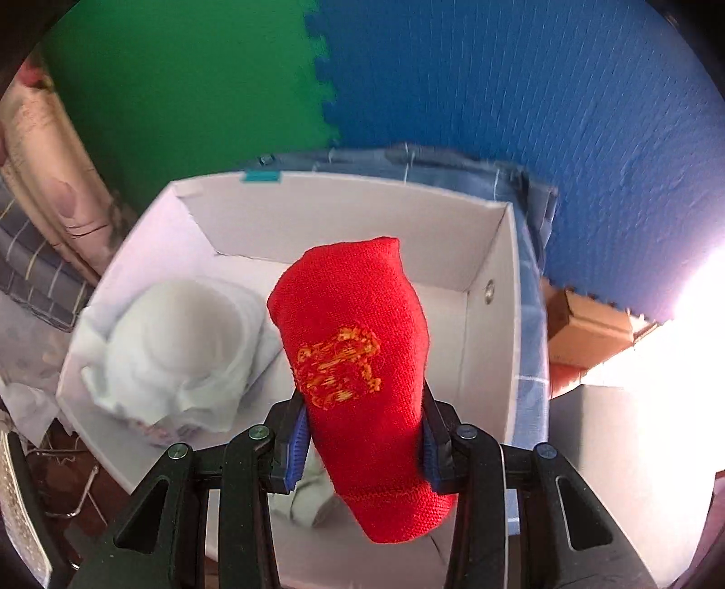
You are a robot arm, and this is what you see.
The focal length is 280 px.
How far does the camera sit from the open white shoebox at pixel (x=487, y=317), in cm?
18.0 cm

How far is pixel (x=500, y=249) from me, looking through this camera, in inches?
6.7 in

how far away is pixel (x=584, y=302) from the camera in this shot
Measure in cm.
53.7 cm

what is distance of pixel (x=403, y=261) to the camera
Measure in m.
0.242 m

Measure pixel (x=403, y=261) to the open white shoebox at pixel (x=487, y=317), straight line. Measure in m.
0.093 m

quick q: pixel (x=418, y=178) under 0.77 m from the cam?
yes

